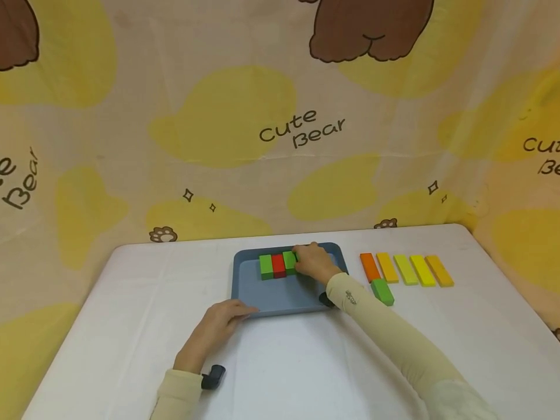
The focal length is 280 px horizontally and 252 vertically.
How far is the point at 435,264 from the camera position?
678 millimetres

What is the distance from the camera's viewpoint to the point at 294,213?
74.0 cm

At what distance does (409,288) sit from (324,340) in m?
0.245

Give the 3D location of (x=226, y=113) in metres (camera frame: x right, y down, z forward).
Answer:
(-0.107, -0.213, 0.550)

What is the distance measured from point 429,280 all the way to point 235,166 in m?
0.550

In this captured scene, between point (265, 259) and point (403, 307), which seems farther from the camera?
point (265, 259)

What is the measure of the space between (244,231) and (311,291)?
26.5 centimetres

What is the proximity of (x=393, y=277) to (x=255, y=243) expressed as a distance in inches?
14.26

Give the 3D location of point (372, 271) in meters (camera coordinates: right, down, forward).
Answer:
(0.230, 0.168, 0.676)

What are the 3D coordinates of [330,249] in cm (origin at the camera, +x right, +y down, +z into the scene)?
(12.4, 10.7, 67.2)

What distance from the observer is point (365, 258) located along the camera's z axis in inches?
27.95

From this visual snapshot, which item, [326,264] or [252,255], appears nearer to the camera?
[326,264]

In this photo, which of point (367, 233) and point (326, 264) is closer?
point (326, 264)

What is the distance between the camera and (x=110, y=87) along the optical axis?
0.490 meters

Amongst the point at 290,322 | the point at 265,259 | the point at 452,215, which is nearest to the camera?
the point at 290,322

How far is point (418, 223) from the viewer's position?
799mm

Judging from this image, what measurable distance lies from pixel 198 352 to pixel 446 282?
0.562 m

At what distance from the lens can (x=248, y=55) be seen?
1.582 ft

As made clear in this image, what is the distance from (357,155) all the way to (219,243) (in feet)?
1.482

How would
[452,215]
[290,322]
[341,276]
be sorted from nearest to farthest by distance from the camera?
[341,276], [290,322], [452,215]

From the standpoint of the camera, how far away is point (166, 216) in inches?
29.11

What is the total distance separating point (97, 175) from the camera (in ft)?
2.022

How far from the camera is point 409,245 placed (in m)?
0.741
